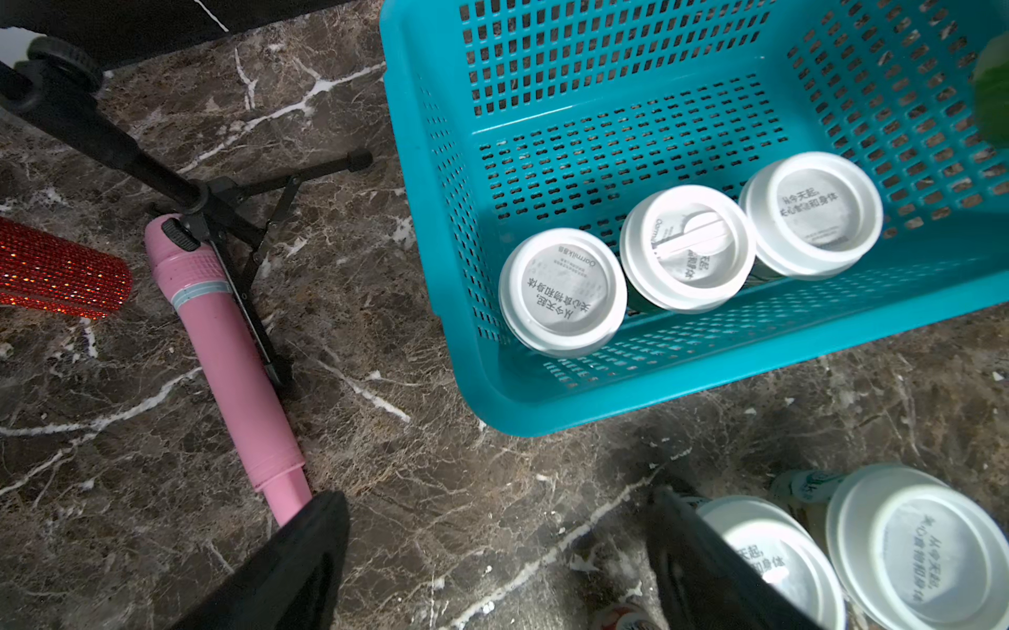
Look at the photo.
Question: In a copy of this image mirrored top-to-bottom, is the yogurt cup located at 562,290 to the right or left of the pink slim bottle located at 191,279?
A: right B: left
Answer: A

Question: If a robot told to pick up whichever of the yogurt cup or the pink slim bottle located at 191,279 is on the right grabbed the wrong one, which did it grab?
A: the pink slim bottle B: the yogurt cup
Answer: A

